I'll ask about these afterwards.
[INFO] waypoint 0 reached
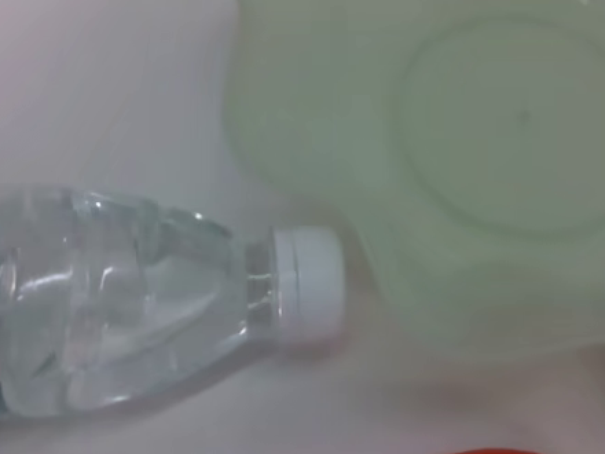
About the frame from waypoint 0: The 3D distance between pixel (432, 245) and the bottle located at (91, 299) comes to 4.3 in.
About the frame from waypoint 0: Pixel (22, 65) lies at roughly 11.4 in from the camera.
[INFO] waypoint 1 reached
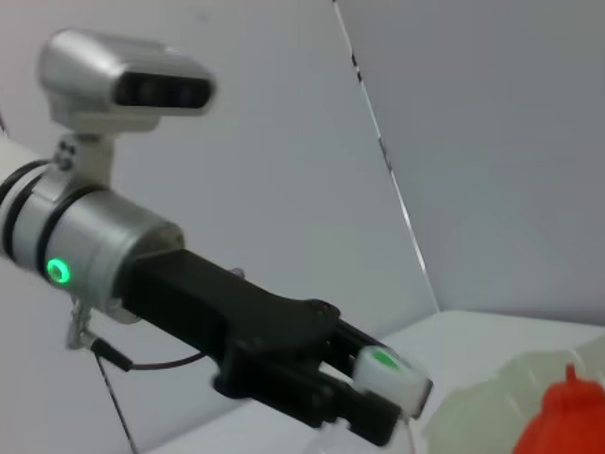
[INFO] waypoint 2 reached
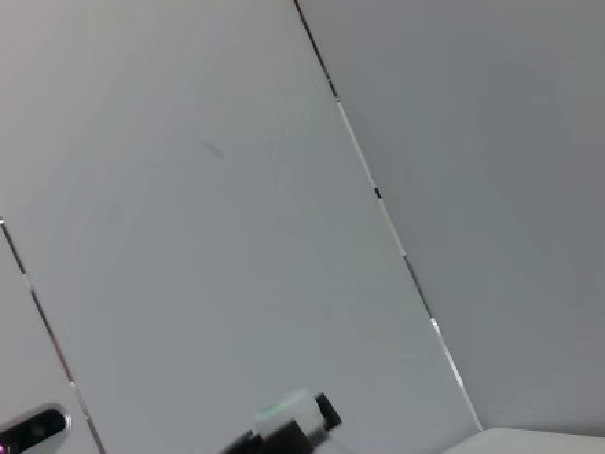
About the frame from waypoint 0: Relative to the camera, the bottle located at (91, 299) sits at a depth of 8.4 in.
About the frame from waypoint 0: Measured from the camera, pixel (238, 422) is 9.3 in away.
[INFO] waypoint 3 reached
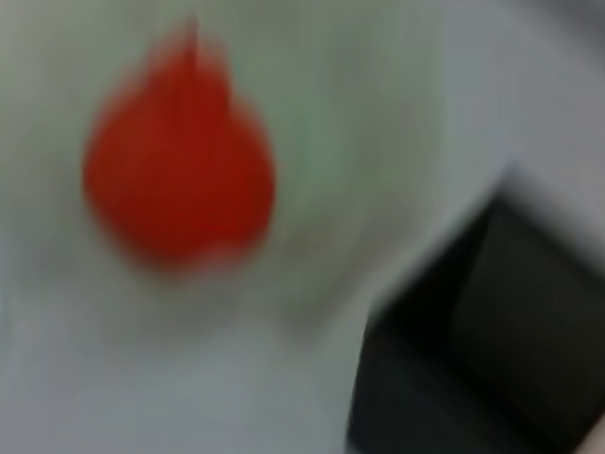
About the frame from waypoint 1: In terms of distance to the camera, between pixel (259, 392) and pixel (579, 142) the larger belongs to pixel (579, 142).
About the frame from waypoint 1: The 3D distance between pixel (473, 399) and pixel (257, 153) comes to 17.6 in.
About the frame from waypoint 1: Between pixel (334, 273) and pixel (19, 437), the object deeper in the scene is pixel (334, 273).
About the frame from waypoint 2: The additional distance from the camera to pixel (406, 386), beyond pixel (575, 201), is 8.9 in.
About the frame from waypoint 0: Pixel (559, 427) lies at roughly 9.5 in from the camera.
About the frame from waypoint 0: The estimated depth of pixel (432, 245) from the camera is 10.4 in.
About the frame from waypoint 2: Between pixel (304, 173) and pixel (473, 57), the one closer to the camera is pixel (473, 57).
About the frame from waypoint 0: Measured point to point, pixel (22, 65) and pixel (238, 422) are 5.7 in apart.
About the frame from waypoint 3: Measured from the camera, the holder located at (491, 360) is 13.7 in away.
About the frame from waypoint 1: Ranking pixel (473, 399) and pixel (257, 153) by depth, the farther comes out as pixel (257, 153).
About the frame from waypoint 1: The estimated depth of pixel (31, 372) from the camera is 33.1 in.
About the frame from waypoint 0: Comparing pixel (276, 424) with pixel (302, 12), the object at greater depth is pixel (302, 12).
